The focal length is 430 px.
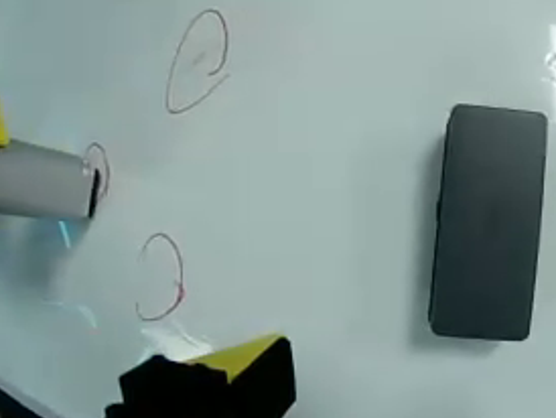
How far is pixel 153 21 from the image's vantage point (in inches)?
12.65

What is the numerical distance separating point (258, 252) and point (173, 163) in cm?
9.1

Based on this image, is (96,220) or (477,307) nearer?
(477,307)

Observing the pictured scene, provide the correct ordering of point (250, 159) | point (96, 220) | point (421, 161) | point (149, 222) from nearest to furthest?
point (421, 161), point (250, 159), point (149, 222), point (96, 220)

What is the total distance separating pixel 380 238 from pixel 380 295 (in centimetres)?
3.2

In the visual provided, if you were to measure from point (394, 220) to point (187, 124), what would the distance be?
157mm

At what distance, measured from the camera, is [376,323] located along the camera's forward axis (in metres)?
0.229

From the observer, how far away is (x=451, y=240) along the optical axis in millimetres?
181

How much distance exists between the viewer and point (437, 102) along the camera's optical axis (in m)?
0.222

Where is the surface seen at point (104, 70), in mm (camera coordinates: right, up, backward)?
(-160, 112, -340)

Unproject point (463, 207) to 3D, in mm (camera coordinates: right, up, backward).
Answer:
(83, 0, -179)

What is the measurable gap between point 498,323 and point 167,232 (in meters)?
0.217

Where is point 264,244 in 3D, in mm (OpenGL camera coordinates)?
(-8, -21, -260)

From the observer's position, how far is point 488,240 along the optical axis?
0.173 meters

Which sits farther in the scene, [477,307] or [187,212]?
[187,212]

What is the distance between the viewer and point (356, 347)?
0.233 metres

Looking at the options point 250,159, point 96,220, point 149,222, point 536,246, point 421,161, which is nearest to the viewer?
point 536,246

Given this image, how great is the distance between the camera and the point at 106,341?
318mm

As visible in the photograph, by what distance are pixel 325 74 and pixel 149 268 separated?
0.180 meters

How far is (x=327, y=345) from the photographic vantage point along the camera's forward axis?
0.240m

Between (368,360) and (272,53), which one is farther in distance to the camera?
(272,53)

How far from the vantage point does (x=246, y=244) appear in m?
0.266

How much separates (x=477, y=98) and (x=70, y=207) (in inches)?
12.40
